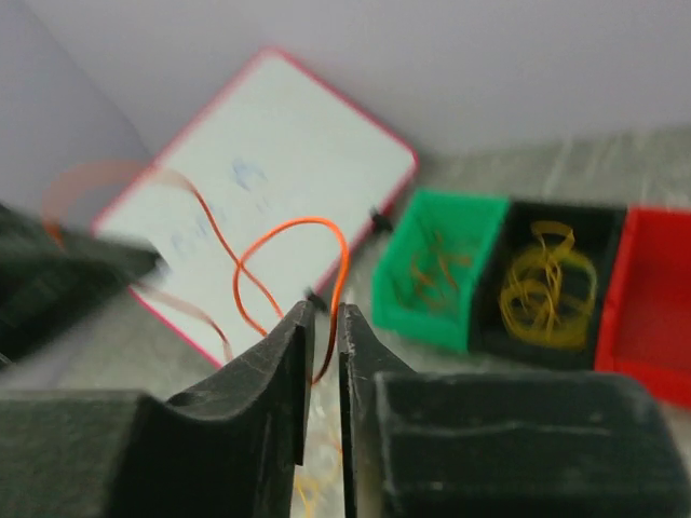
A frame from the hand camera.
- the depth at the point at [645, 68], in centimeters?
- The camera is 57.8 centimeters from the point at [645, 68].
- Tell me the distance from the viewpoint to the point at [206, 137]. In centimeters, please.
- Roughly 68.2 centimeters from the viewpoint.
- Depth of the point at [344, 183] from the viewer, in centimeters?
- Maybe 68.8 centimeters.
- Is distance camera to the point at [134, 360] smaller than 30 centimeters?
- no
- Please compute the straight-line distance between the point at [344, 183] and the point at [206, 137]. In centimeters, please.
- I get 21.3 centimeters.
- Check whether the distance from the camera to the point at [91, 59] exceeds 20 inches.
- yes
